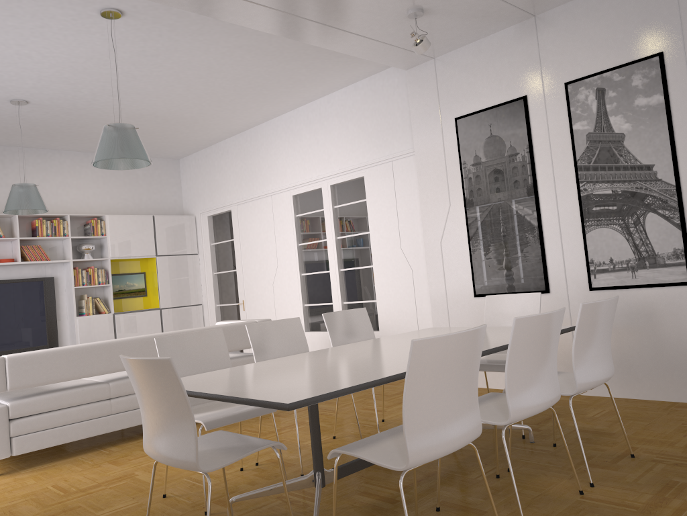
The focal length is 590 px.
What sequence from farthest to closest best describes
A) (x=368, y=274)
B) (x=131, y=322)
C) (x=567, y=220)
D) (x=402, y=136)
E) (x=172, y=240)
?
(x=172, y=240) > (x=131, y=322) > (x=368, y=274) > (x=402, y=136) > (x=567, y=220)

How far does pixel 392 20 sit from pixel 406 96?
1.54 meters

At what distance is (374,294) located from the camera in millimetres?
7056

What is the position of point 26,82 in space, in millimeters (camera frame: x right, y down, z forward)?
(-3259, -1676, 6115)

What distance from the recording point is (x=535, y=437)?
156 inches

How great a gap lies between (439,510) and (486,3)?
12.9ft

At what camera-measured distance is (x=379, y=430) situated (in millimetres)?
4109

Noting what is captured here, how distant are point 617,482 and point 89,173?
8400 mm

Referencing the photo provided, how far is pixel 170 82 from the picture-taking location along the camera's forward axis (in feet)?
21.4

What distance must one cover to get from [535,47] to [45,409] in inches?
198

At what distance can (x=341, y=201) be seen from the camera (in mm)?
7418

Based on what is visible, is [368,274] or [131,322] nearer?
[368,274]

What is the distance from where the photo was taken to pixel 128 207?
374 inches

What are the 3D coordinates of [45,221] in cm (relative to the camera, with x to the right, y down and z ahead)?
(-416, -34, 832)

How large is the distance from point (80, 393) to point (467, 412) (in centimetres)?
349

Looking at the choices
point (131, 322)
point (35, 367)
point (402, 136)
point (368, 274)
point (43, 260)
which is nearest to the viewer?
point (35, 367)

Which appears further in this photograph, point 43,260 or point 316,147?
point 43,260

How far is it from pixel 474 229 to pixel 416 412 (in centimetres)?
379

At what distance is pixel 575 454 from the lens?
3.54 metres

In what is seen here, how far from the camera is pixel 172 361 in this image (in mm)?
2339

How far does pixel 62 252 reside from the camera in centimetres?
865

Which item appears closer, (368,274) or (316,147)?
(368,274)

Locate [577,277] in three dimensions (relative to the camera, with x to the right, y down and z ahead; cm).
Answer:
(199, 27, 506)
